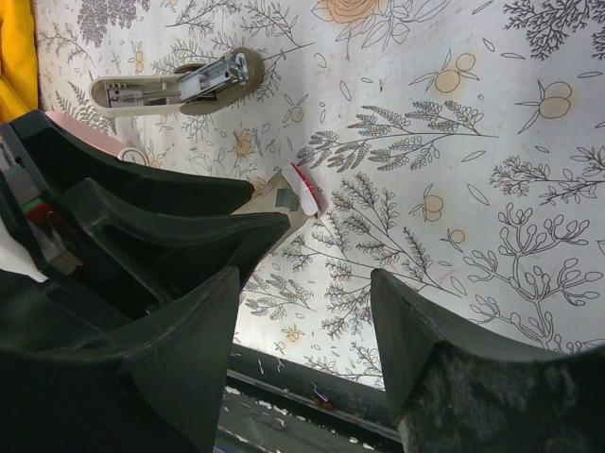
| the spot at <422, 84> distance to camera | 19 cm. |
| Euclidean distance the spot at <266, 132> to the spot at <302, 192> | 5 cm. |
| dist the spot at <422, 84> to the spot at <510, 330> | 13 cm. |
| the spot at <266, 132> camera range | 24 cm. |
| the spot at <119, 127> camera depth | 34 cm. |
